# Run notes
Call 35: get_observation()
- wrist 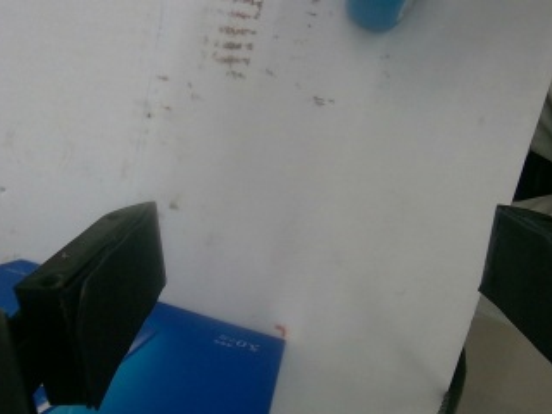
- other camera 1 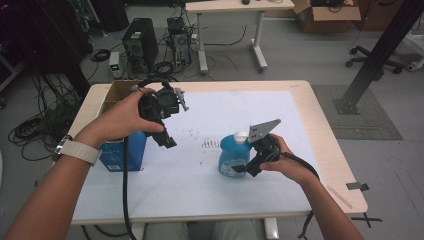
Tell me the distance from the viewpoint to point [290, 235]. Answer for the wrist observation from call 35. 30.1 centimetres
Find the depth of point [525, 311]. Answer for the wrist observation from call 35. 7.8 centimetres
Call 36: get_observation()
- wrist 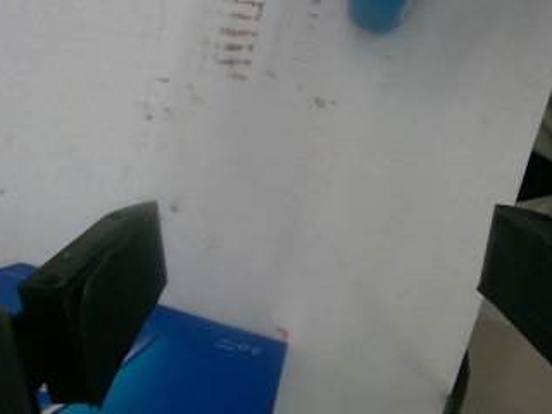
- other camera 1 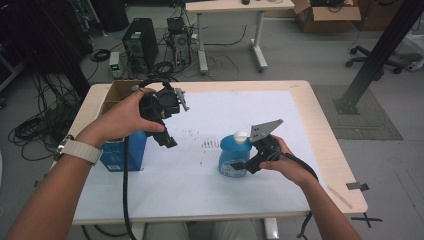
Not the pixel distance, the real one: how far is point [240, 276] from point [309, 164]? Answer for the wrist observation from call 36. 10.7 centimetres
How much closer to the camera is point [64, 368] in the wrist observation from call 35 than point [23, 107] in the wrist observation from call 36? 25.2 centimetres
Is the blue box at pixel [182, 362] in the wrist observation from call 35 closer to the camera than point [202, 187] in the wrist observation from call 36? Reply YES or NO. YES
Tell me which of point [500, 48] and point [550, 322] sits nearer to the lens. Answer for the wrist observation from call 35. Point [550, 322]
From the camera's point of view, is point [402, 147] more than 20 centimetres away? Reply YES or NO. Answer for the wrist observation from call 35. YES
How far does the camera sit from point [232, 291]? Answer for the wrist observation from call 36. 30.9 centimetres
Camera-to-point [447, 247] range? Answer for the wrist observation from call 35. 28.7 centimetres
